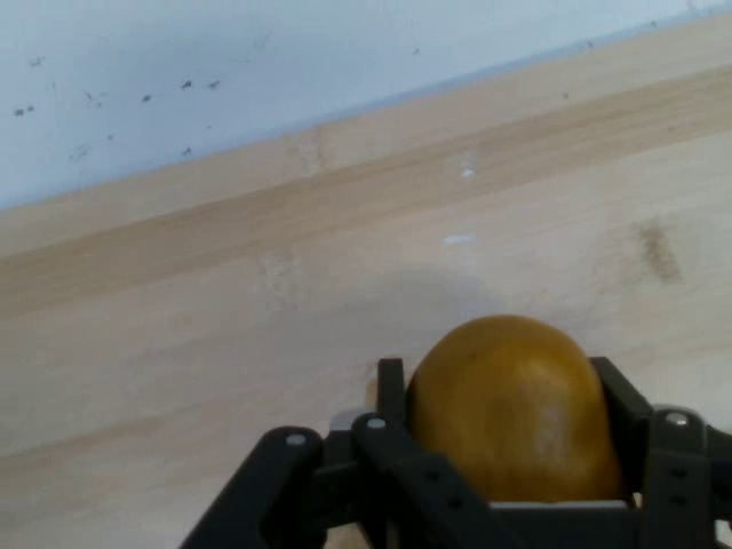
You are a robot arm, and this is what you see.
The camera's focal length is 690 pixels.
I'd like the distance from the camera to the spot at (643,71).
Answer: 256 millimetres
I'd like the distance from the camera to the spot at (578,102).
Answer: 255 millimetres
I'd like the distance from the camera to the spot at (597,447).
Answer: 150 millimetres
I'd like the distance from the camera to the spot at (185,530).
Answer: 229 millimetres
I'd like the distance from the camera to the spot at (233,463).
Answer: 233 millimetres
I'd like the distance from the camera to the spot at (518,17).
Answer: 288 millimetres
